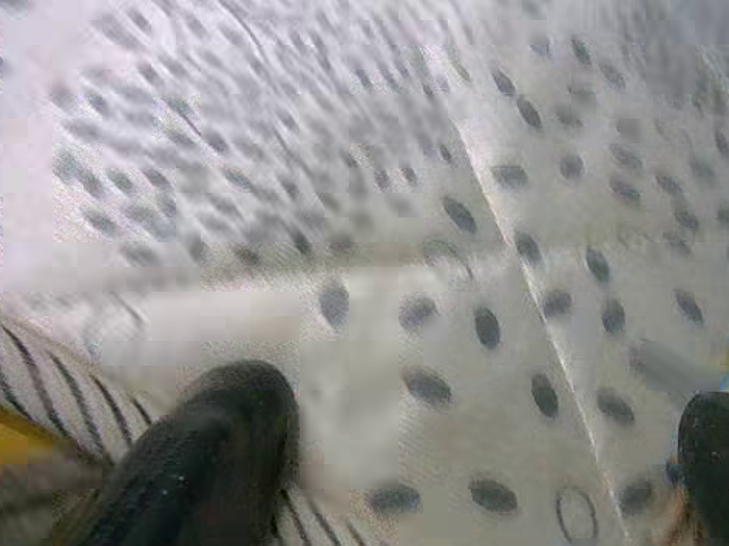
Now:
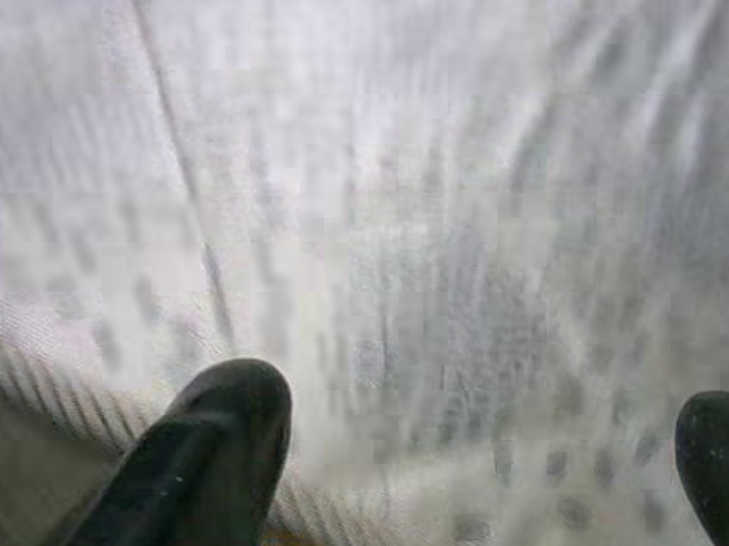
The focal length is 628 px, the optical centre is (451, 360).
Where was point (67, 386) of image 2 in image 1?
out of view
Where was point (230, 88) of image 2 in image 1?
out of view
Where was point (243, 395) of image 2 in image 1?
on the gripper
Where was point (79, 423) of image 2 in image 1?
out of view
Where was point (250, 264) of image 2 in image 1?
out of view
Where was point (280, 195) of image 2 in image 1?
out of view
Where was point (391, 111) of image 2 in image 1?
out of view
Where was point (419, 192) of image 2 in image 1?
out of view
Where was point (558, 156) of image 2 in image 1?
out of view
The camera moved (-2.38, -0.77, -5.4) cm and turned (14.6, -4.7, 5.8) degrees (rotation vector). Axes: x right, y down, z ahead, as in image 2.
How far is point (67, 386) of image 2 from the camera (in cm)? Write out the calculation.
Match in image 1: out of view, so can't triangulate
Estimated depth: about 15.4 cm
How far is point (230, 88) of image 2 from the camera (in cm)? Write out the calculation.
Match in image 1: out of view, so can't triangulate
Estimated depth: about 24.9 cm
